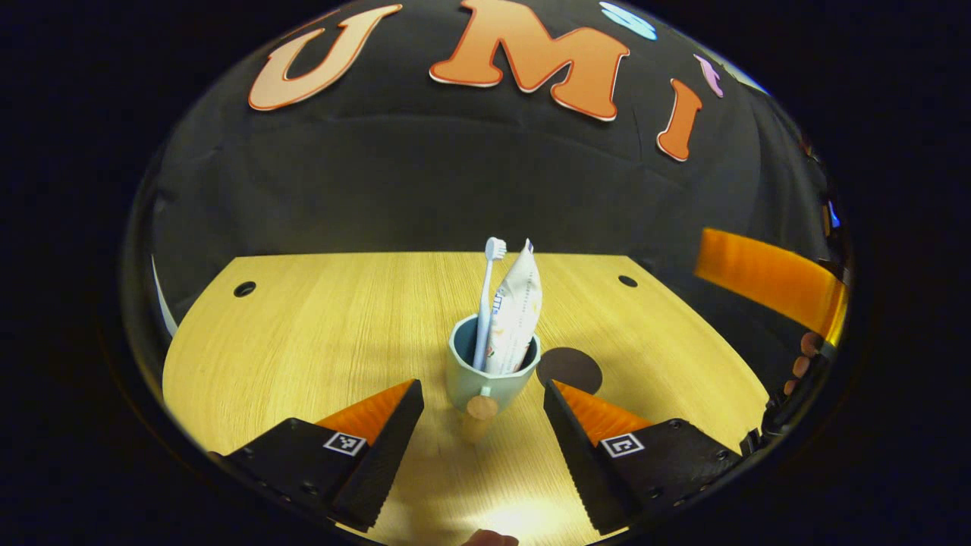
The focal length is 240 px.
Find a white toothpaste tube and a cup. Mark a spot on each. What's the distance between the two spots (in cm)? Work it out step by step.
White toothpaste tube: at (517, 302), depth ≈ 17.7 cm
Cup: at (470, 384), depth ≈ 18.4 cm
Difference across the image ≈ 8.7 cm
Depth difference = 18.4 − 17.7 = 0.7 cm
Total distance = √(difference across the image² + depth difference²) = √(8.7² + 0.7²) = 8.7 cm
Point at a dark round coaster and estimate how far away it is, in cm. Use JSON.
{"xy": [567, 366], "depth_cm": 32.0}
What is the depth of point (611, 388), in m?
0.288
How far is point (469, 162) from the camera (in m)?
0.410
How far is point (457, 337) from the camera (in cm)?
21.7
